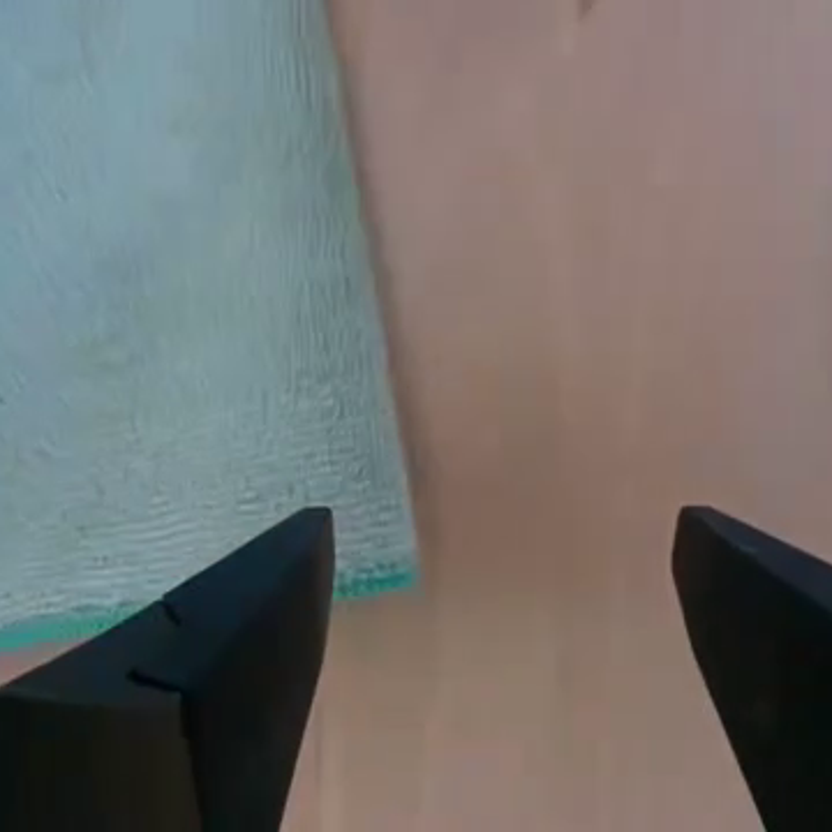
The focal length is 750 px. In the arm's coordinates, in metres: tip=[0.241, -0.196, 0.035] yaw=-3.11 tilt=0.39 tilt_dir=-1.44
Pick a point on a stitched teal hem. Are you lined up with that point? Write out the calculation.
Stitched teal hem: at (366, 581)
Spot straight below the gripper: (492, 526)
Offset right in the image ≈ -0.025 m
Offset up in the image ≈ -0.011 m
Image right, in the arm's axes = (cos(yaw), sin(yaw)) = (cos(-3.11), sin(-3.11)) = (-1.000, -0.032)
Image up, in the arm's axes = (-sin(yaw), cos(yaw)) = (0.032, -1.000)
Move = offset right × image right + offset up × image up = -0.025 × (-1.000, -0.032) + (-0.011) × (0.032, -1.000) = (0.025, 0.012) m
Goal = tip + move = (0.241, -0.196) + (0.025, 0.012) = (0.266, -0.184) m
Length of the move = √(0.025² + 0.012²) = 0.028 m
Lined up (within 0.02 m)? 0.028 ≥ 0.02, so no
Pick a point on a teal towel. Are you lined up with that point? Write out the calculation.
Teal towel: at (38, 377)
Spot straight below the gripper: (492, 526)
Offset right in the image ≈ -0.096 m
Offset up in the image ≈ 0.031 m
Image right, in the arm's axes = (cos(yaw), sin(yaw)) = (cos(-3.11), sin(-3.11)) = (-1.000, -0.032)
Image up, in the arm's axes = (-sin(yaw), cos(yaw)) = (0.032, -1.000)
Move = offset right × image right + offset up × image up = -0.096 × (-1.000, -0.032) + 0.031 × (0.032, -1.000) = (0.097, -0.028) m
Goal = tip + move = (0.241, -0.196) + (0.097, -0.028) = (0.338, -0.224) m
Length of the move = √(0.097² + (-0.028)²) = 0.101 m
Lined up (within 0.02 m)? 0.101 ≥ 0.02, so no
